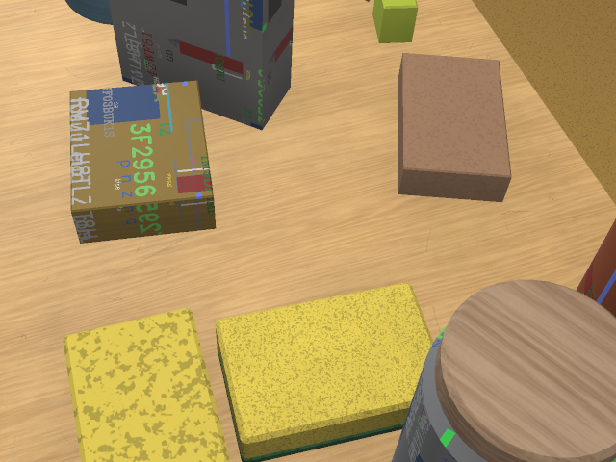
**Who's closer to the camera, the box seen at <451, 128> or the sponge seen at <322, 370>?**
Pretty sure it's the sponge.

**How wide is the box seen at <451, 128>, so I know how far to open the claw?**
My estimate is 2.3 inches.

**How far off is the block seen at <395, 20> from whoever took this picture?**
Somewhere near 20.8 inches.

